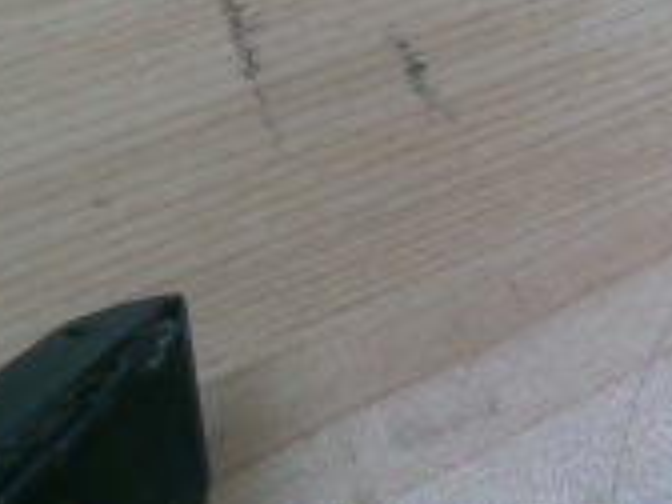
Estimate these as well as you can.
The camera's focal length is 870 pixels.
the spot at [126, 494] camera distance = 7.7 centimeters.
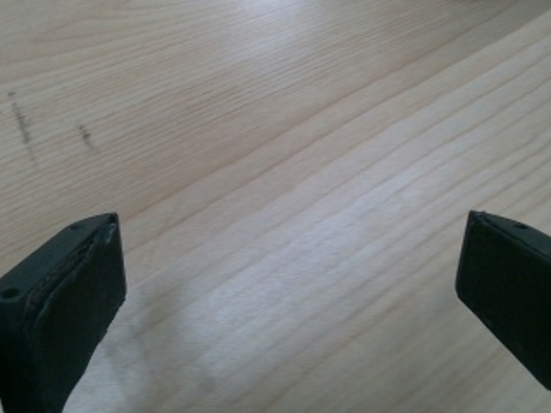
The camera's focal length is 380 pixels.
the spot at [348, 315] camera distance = 11.9 centimeters.
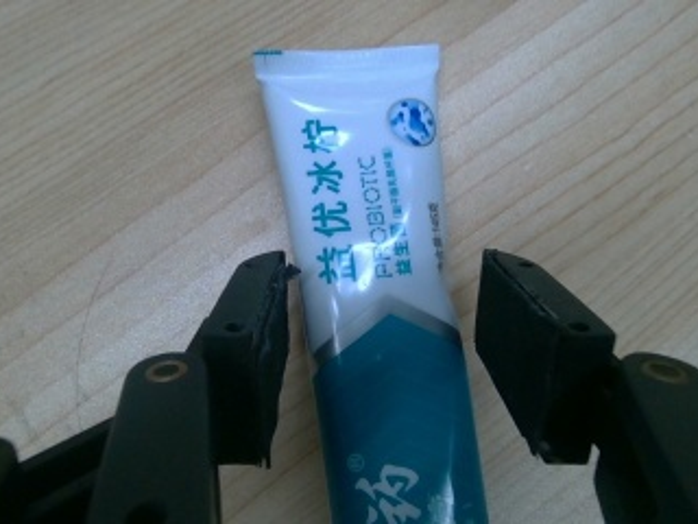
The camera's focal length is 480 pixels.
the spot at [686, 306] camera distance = 12.3 centimeters.
